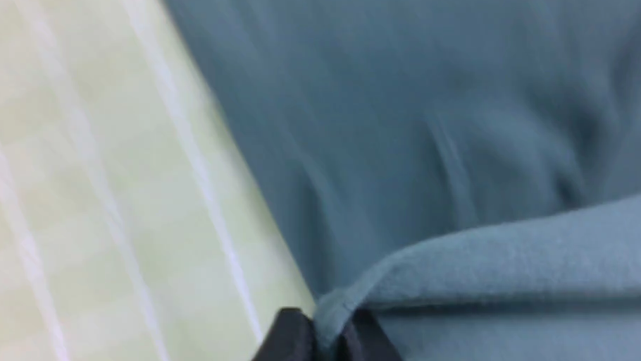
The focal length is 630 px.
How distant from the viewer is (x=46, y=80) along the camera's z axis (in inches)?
12.44

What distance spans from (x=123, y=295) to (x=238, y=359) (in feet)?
0.210

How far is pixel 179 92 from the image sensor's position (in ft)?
0.990

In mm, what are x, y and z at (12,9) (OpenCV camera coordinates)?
(-155, -86, 322)

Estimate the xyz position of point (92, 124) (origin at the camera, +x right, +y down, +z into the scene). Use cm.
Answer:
(-11.1, -2.7, 31.0)

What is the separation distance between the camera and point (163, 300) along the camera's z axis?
0.295 m

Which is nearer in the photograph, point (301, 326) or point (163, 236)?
point (301, 326)

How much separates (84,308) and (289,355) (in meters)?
0.239

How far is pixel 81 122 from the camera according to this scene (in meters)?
0.311

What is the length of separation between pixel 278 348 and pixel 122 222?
0.224 metres

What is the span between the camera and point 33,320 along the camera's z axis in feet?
1.009

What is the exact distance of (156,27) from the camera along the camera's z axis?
306mm

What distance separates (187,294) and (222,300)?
1.8 cm

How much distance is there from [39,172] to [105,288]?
6.7 centimetres

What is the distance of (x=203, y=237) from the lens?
0.963 ft

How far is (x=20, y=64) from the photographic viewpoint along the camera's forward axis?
1.048ft

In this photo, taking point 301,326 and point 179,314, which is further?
point 179,314

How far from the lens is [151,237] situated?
0.299 m

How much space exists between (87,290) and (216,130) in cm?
9.9

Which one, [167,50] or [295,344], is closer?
[295,344]

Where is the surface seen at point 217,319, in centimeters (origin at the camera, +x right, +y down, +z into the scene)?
(-4.7, 6.3, 28.8)
